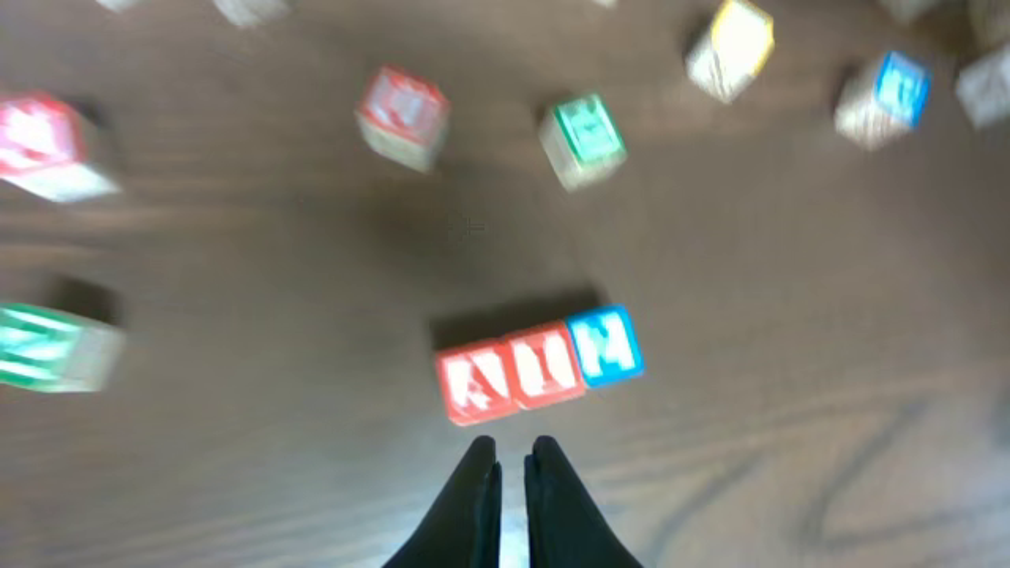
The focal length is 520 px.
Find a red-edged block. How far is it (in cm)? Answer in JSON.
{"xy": [545, 373], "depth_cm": 22.7}
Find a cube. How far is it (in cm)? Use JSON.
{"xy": [404, 104], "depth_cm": 24.1}
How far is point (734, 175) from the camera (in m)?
0.295
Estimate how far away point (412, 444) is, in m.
0.242
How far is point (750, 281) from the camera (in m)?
0.284
